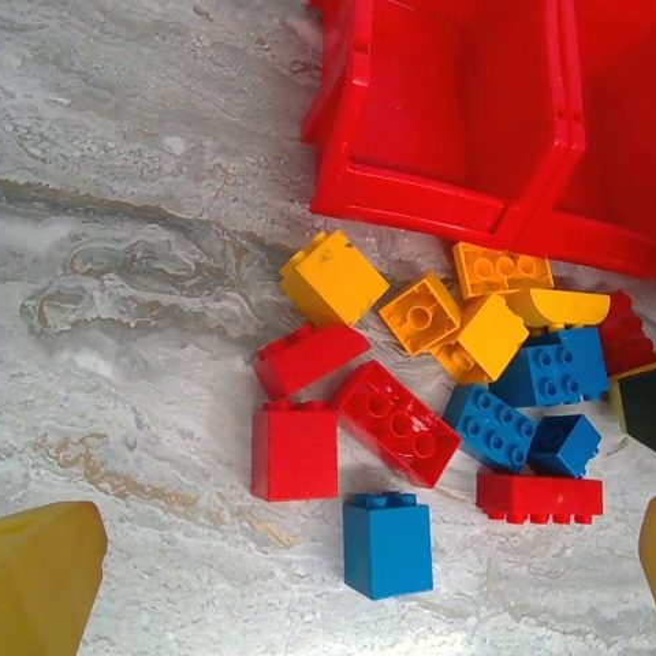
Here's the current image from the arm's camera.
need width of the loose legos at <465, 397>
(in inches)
1.3 inches.

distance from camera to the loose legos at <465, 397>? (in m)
0.291 meters.

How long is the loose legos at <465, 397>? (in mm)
52 millimeters.

